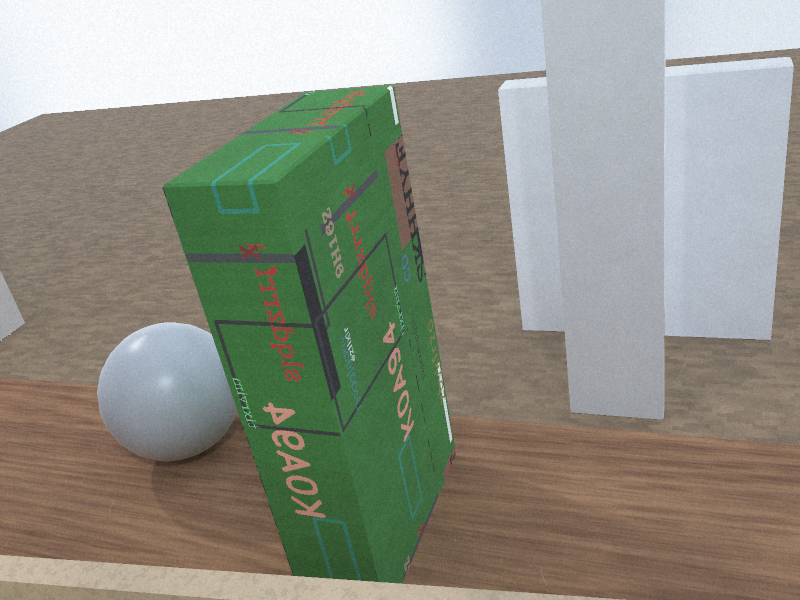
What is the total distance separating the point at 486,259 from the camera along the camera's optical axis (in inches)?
94.95

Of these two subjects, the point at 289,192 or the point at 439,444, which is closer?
the point at 289,192

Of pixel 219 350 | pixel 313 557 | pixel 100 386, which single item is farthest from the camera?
pixel 100 386

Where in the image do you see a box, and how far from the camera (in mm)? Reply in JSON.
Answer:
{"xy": [325, 326], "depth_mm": 219}

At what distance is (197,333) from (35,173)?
4491 mm

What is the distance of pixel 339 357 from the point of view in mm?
228

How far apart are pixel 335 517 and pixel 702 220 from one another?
162.7cm

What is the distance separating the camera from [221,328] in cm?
22.4

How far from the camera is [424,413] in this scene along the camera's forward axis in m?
0.300

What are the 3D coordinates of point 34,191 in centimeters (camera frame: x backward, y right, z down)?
(-398.7, -193.8, -57.5)

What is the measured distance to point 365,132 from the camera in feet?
0.791

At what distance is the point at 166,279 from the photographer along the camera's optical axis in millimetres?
2695

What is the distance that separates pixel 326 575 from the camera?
27.0 centimetres

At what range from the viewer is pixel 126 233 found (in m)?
3.184

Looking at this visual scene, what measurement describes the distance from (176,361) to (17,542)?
109 mm

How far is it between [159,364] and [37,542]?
0.318 feet

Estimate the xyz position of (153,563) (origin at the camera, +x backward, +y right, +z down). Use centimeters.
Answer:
(-31.4, -10.3, 11.0)

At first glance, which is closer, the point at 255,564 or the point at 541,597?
the point at 541,597
